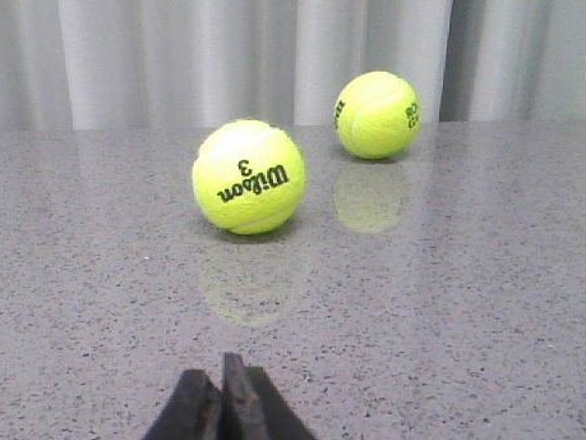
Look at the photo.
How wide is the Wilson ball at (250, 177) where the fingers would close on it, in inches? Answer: 2.7
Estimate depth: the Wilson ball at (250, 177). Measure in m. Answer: 0.356
